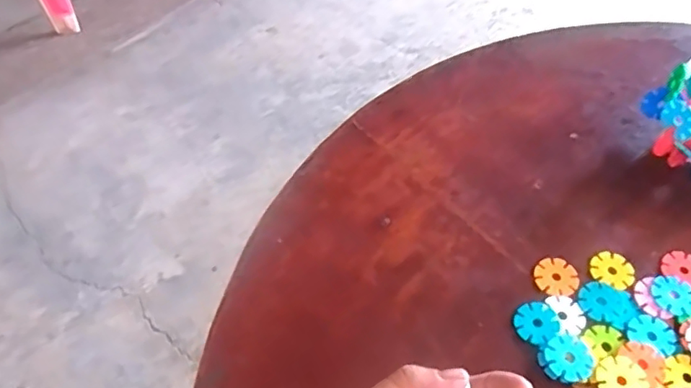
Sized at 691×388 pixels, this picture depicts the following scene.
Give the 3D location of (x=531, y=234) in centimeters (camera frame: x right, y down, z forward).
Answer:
(14.9, 3.3, 45.1)

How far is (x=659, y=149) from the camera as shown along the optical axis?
45.3 cm

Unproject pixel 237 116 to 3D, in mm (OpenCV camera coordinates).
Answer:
(-233, -168, 1222)

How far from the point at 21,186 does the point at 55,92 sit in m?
0.247

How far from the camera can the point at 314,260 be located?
0.440 metres

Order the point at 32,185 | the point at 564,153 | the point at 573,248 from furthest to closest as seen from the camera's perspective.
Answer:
1. the point at 32,185
2. the point at 564,153
3. the point at 573,248

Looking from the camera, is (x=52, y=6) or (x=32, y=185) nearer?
(x=32, y=185)

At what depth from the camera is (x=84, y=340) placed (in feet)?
3.107

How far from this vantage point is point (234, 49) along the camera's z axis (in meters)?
1.345

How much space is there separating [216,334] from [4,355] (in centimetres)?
72.9

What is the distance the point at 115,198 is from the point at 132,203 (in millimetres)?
44

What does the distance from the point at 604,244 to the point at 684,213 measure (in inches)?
3.16

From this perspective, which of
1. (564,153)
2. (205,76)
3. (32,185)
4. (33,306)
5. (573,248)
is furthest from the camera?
(205,76)

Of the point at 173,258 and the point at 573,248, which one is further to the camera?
the point at 173,258

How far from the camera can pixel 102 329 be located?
96.0 cm

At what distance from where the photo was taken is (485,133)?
0.515 metres

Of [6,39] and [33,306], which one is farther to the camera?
[6,39]

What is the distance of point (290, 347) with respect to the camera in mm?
398

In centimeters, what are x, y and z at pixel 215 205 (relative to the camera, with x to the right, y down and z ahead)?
(-25.6, 2.2, 111.0)

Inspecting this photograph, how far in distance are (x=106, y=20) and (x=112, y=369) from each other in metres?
0.902

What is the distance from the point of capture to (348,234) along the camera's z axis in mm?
457

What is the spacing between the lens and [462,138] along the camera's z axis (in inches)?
20.12

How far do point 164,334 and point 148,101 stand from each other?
0.556 metres
